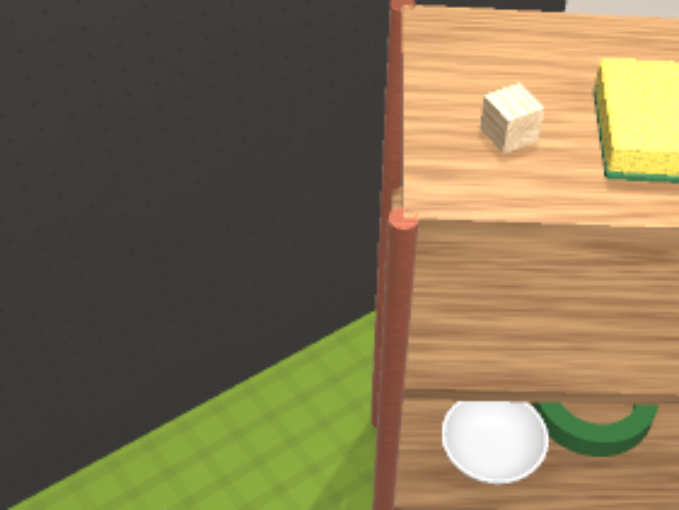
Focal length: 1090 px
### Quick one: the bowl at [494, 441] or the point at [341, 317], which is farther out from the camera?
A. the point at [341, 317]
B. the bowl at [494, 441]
A. the point at [341, 317]

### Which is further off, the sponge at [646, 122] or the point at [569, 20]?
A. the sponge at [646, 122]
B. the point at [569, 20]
B. the point at [569, 20]

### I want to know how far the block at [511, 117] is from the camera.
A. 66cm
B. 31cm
A. 66cm

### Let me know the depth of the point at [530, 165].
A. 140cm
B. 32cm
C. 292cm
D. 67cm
D. 67cm

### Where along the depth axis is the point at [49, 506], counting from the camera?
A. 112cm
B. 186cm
A. 112cm

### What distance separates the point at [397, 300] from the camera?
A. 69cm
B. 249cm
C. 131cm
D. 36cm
A. 69cm

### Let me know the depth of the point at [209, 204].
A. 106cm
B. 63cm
A. 106cm

